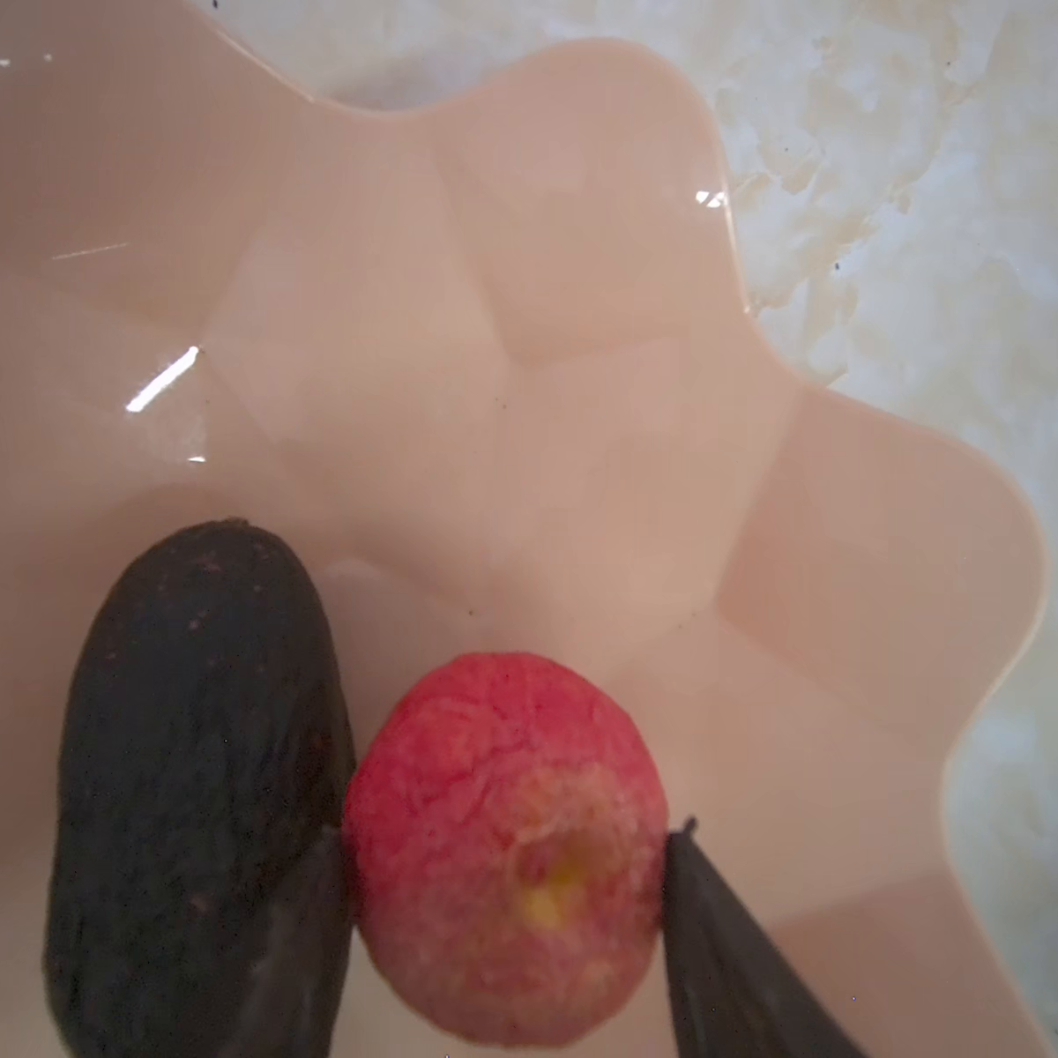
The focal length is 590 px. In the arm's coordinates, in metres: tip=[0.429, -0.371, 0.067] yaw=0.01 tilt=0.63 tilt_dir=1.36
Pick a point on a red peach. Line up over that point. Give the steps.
Red peach: at (506, 806)
Going straight down, the gripper lands at: (497, 869)
Offset right in the picture: about -0.002 m
Offset up in the picture: about 0.013 m
Picture right, in the arm's axes = (cos(yaw), sin(yaw)) = (cos(0.01), sin(0.01)) = (1.000, 0.010)
Picture up, in the arm's axes = (-sin(yaw), cos(yaw)) = (-0.010, 1.000)
Move = offset right * picture right + offset up * picture up = -0.002 * (1.000, 0.010) + 0.013 * (-0.010, 1.000) = (-0.002, 0.013) m
Target = tip + move = (0.429, -0.371) + (-0.002, 0.013) = (0.427, -0.358) m
Distance to move = sqrt((-0.002)^2 + 0.013^2) = 0.013 m
Already lined up (within 0.02 m)? 0.013 < 0.02, so yes
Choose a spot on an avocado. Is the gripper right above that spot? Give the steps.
Avocado: at (200, 905)
Going straight down, the gripper lands at: (497, 869)
Offset right in the picture: about -0.045 m
Offset up in the picture: about -0.004 m
Picture right, in the arm's axes = (cos(yaw), sin(yaw)) = (cos(0.01), sin(0.01)) = (1.000, 0.010)
Picture up, in the arm's axes = (-sin(yaw), cos(yaw)) = (-0.010, 1.000)
Move = offset right * picture right + offset up * picture up = -0.045 * (1.000, 0.010) + (-0.004) * (-0.010, 1.000) = (-0.045, -0.004) m
Target = tip + move = (0.429, -0.371) + (-0.045, -0.004) = (0.384, -0.375) m
Distance to move = sqrt((-0.045)^2 + (-0.004)^2) = 0.045 m
Lined up (within 0.02 m)? 0.045 >= 0.02, so no
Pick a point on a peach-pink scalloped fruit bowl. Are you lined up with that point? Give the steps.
Peach-pink scalloped fruit bowl: at (482, 387)
Going straight down, the gripper lands at: (497, 869)
Offset right in the picture: about 0.001 m
Offset up in the picture: about 0.084 m
Picture right, in the arm's axes = (cos(yaw), sin(yaw)) = (cos(0.01), sin(0.01)) = (1.000, 0.010)
Picture up, in the arm's axes = (-sin(yaw), cos(yaw)) = (-0.010, 1.000)
Move = offset right * picture right + offset up * picture up = 0.001 * (1.000, 0.010) + 0.084 * (-0.010, 1.000) = (0.000, 0.084) m
Target = tip + move = (0.429, -0.371) + (0.000, 0.084) = (0.429, -0.287) m
Distance to move = sqrt(0.000^2 + 0.084^2) = 0.084 m
Lined up (within 0.02 m)? 0.084 >= 0.02, so no
